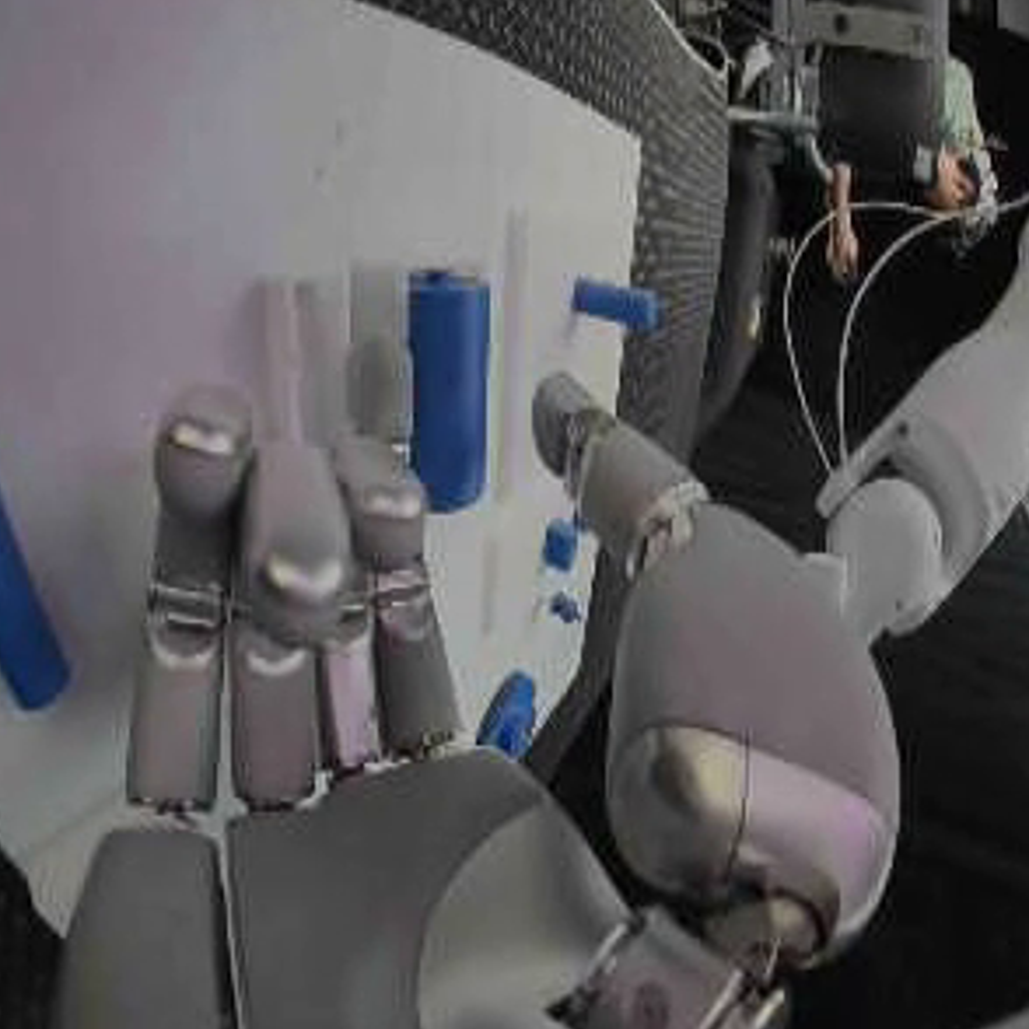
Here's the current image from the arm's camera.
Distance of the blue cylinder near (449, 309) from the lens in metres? 0.134 m
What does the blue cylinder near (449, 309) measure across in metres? 0.022 m
